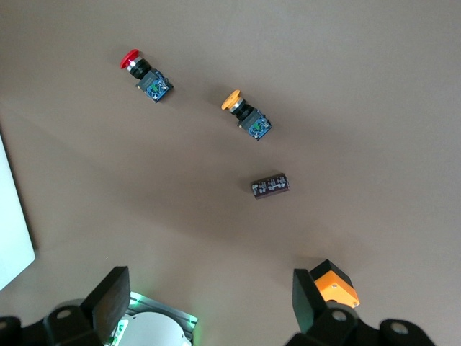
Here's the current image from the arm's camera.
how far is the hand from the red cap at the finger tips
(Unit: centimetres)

roughly 37.3 centimeters

